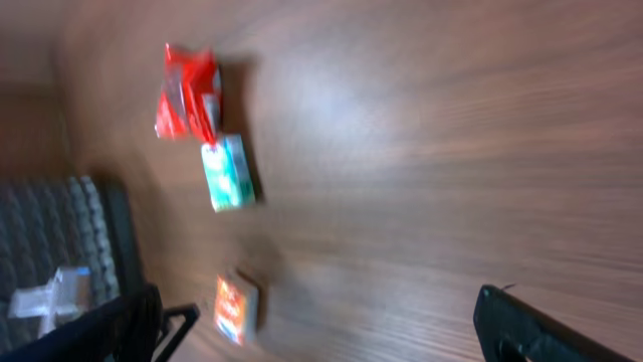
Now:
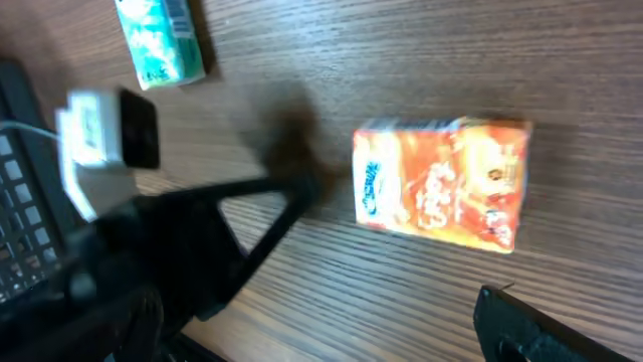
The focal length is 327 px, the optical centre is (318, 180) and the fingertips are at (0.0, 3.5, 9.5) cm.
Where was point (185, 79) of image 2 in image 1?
[243, 206]
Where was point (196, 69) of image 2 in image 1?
[250, 199]
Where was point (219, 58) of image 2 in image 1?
[265, 191]
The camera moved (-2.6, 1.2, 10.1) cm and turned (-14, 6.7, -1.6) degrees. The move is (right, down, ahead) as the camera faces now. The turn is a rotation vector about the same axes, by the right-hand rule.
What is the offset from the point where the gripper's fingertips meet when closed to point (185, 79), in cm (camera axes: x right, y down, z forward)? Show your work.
Match in image 1: (243, 206)
Lens distortion: small
With the camera's turn undone = (243, 206) rotated by (14, -6.7, 1.6) degrees = (201, 122)
Disparity in y = 122 − 79 = 43 px
Pixels from centre = 122 − 180 = -58 px
Depth = (focal length × move down − pixels from centre × move ahead) ÷ disparity = (327 × 1.2 − (-58) × 10.1) ÷ 43 = (392.4 − (-585.8)) ÷ 43 = 978.2 ÷ 43 = 22.7 cm
Right of the camera = (x − centre x) × depth ÷ focal length = (185 − 318) × 22.7 ÷ 327 = -9.2 cm
Down from the camera = (y − centre y) × depth ÷ focal length = (79 − 180) × 22.7 ÷ 327 = -7.0 cm
From the fingertips = (right, down, depth) − fingertips = (-9.2, -7.0, 22.7) − (0.0, 3.5, 9.5) = (-9.2, -10.5, 13.2) cm
Between the fingers? no
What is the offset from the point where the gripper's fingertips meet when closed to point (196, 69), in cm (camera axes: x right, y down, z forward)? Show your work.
Match in image 1: (250, 199)
Lens distortion: small
With the camera's turn undone = (250, 199) rotated by (14, -6.7, 1.6) degrees = (208, 115)
Disparity in y = 115 − 69 = 46 px
Pixels from centre = 115 − 180 = -65 px
Depth = (focal length × move down − pixels from centre × move ahead) ÷ disparity = (327 × 1.2 − (-65) × 10.1) ÷ 46 = (392.4 − (-656.5)) ÷ 46 = 1048.9 ÷ 46 = 22.8 cm
Right of the camera = (x − centre x) × depth ÷ focal length = (196 − 318) × 22.8 ÷ 327 = -8.5 cm
Down from the camera = (y − centre y) × depth ÷ focal length = (69 − 180) × 22.8 ÷ 327 = -7.7 cm
From the fingertips = (right, down, depth) − fingertips = (-8.5, -7.7, 22.8) − (0.0, 3.5, 9.5) = (-8.5, -11.2, 13.3) cm
Between the fingers? no
